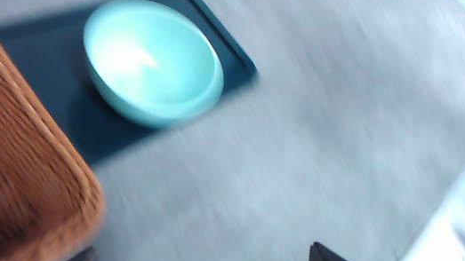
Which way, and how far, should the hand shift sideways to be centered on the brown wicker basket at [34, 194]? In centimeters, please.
left by 12.8 centimeters

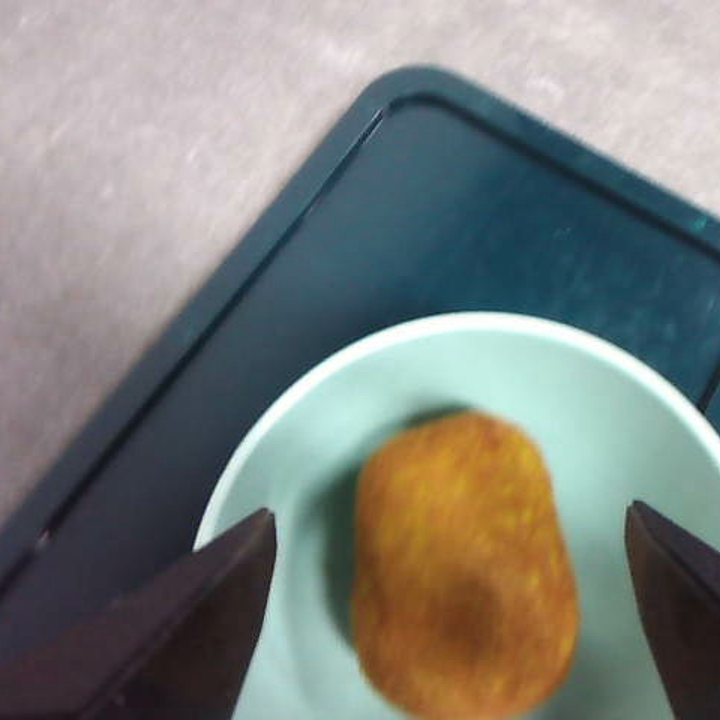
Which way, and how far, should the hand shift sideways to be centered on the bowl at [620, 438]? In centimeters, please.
right by 4.2 centimeters

